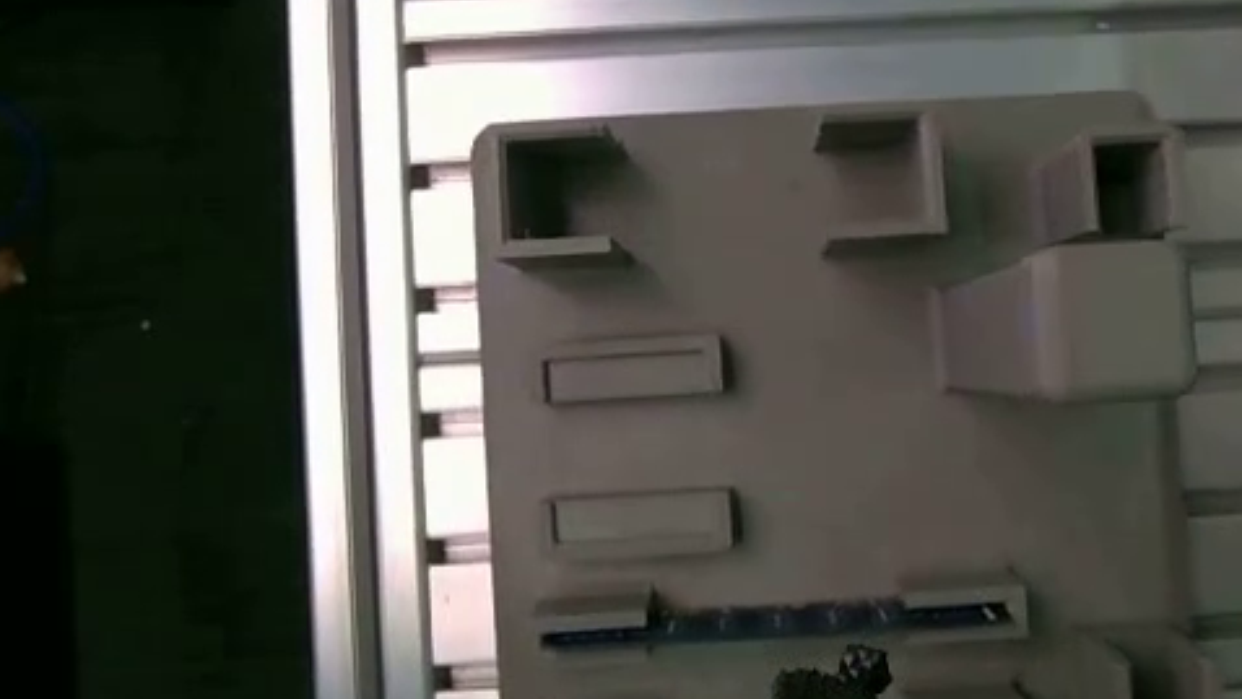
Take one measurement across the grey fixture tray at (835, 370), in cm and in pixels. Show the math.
True size ≈ 21.4 cm
Opposite edges: (489, 458), (1169, 425)
Size in pixels = √((1169 - 489)² + (458 - 425)²) = 681 px
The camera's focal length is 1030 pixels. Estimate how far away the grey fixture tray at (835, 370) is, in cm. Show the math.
Depth = focal length · true size / size in pixels = 1030 · 21.4 / 681 = 32.4 cm
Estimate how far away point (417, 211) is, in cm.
32.9
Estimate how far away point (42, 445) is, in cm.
111.0
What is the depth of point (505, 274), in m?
0.32
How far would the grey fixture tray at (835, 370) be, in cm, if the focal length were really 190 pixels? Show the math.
Depth = focal length · true size / size in pixels = 190 · 21.4 / 681 = 6.0 cm
